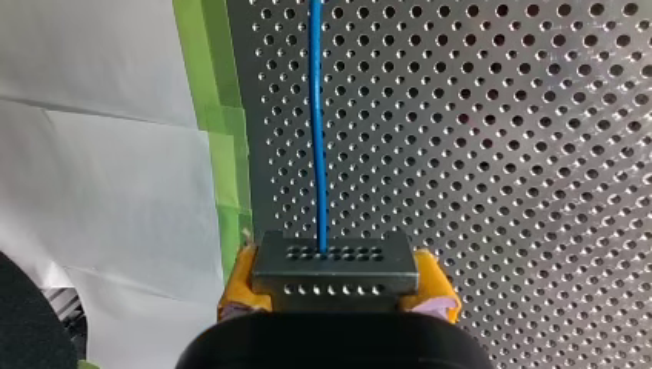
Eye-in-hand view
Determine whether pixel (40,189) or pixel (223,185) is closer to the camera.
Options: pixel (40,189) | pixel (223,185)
pixel (223,185)
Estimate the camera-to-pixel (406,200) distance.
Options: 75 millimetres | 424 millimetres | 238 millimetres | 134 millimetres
424 millimetres
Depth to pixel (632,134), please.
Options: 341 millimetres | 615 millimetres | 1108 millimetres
341 millimetres
